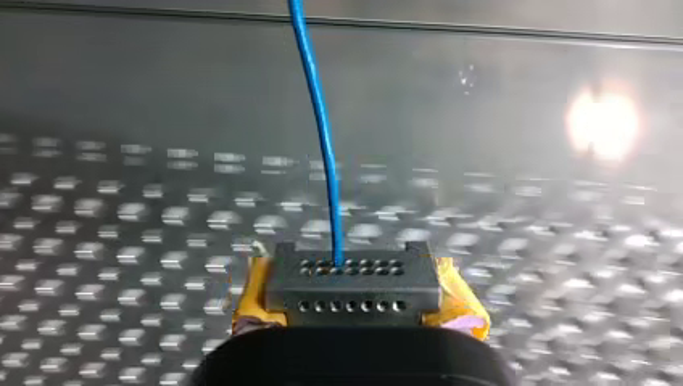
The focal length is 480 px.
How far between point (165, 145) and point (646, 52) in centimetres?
18.5

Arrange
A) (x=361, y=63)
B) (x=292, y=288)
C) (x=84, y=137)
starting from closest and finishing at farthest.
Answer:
(x=292, y=288) → (x=361, y=63) → (x=84, y=137)

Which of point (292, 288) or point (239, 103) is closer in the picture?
point (292, 288)

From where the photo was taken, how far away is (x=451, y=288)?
0.120m

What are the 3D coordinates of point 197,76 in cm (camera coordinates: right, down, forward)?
(-5.8, -5.2, 19.2)

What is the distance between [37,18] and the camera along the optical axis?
194 mm

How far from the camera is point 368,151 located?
19.1cm

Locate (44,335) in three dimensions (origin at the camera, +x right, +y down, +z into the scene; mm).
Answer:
(-141, 61, 230)

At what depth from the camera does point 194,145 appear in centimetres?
19.9

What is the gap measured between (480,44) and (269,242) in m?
0.114

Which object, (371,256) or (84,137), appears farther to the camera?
(84,137)

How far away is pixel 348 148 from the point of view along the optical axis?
192mm

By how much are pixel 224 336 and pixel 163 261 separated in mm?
44

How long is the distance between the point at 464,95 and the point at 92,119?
151mm

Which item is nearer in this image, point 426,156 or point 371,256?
point 371,256

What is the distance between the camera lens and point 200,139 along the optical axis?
198 millimetres

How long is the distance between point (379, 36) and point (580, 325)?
141mm

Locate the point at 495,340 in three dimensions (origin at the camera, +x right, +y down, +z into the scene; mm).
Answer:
(64, 56, 205)

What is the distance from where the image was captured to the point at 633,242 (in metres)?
0.188

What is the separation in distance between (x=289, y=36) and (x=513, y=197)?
0.106 metres

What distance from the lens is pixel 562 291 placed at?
0.196 metres

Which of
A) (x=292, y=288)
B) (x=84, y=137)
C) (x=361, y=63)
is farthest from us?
(x=84, y=137)

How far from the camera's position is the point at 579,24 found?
0.561ft
